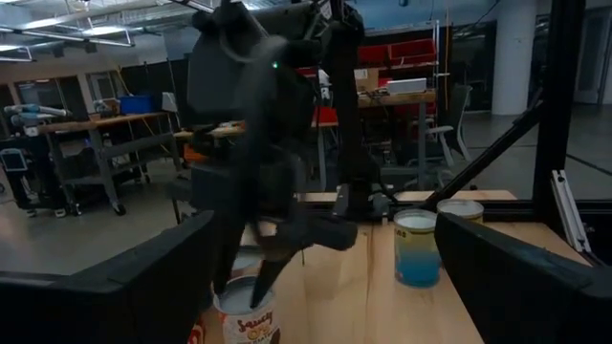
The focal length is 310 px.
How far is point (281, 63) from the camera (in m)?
0.21
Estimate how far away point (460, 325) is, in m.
0.39
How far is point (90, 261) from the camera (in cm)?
230.9
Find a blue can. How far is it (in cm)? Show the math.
Position in the image: (417, 256)
Edges: (415, 209), (418, 287)
Apparent span = √((418 − 415)² + (287 − 209)²) = 78 px
True span ≈ 11.5 cm
Distance = focal length × true span / apparent span = 310 × 11.5 / 78 = 45.7 cm
